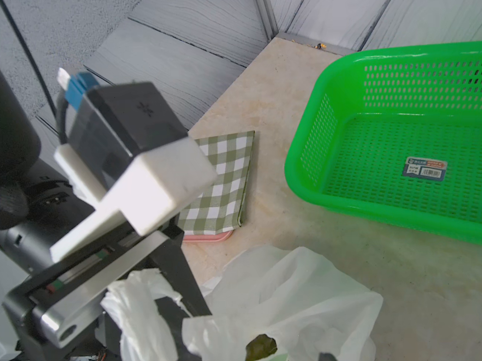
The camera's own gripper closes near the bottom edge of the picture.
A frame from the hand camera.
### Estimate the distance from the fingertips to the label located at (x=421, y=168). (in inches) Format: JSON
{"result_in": 15.8}

